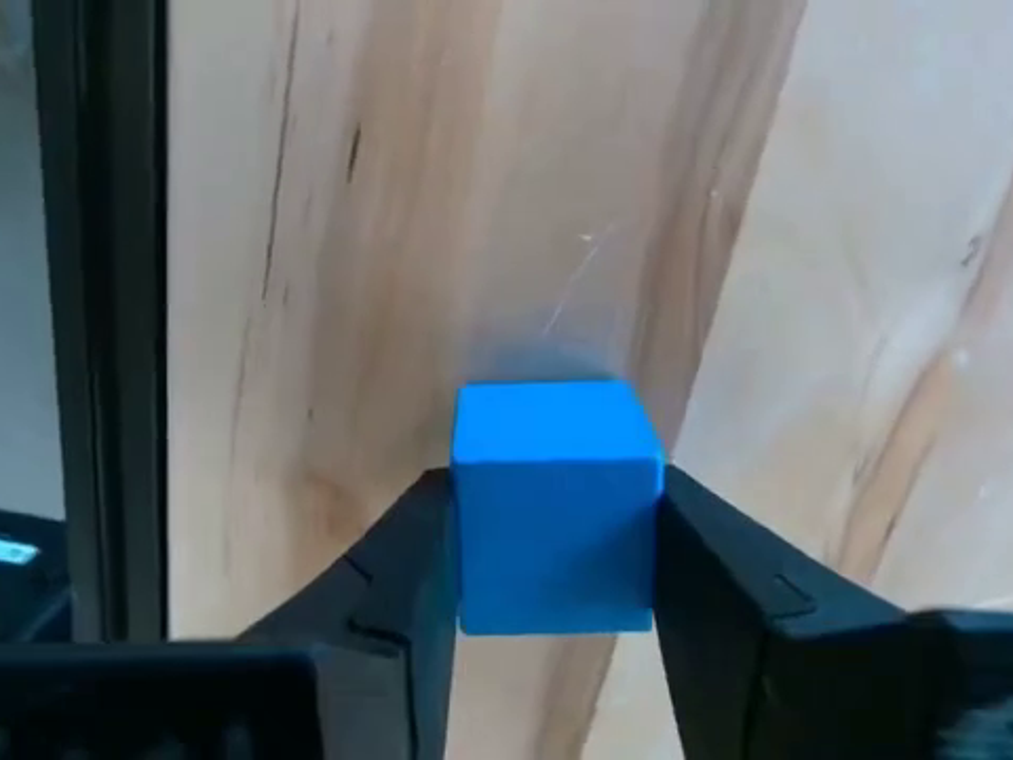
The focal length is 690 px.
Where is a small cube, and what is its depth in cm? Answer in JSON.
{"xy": [558, 454], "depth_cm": 9.4}
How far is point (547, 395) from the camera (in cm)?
11.4
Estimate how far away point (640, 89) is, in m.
0.105
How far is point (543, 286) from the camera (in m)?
0.117
